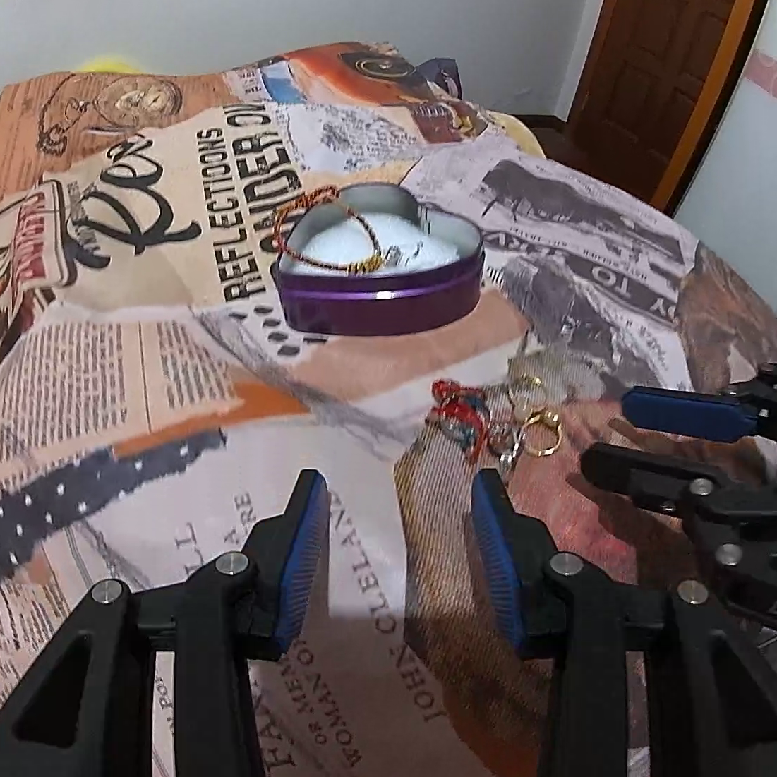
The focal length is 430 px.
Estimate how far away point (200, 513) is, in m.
0.118
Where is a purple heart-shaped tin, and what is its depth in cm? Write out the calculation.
Position in the image: (380, 303)
Edges: (278, 259), (484, 259)
Span in pixels = 484 - 278 = 206 px
Actual span ~ 9.7 cm
Distance = focal length * actual span / span in pixels = 430 * 9.7 / 206 = 20.2 cm
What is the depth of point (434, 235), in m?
0.224
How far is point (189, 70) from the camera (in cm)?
99.5
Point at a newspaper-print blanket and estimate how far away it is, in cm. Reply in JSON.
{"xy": [189, 370], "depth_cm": 15.7}
